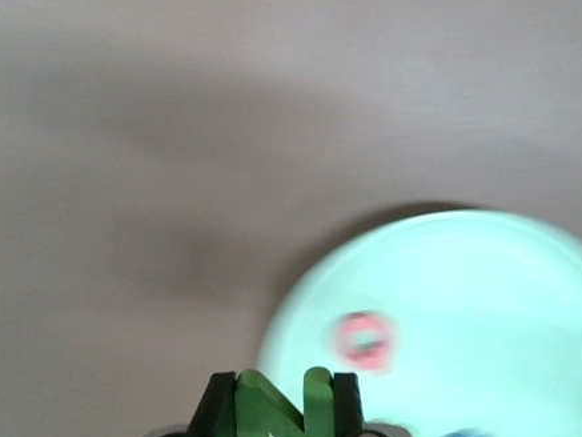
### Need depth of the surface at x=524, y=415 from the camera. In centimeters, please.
28.7

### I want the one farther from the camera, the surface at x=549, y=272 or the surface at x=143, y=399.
surface at x=143, y=399

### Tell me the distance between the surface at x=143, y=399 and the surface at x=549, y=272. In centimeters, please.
23.8

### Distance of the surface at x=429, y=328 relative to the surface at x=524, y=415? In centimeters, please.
7.7

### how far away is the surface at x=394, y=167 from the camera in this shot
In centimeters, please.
26.6

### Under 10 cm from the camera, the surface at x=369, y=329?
nope

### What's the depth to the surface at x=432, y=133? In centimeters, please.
26.1

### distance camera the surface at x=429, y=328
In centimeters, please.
28.0

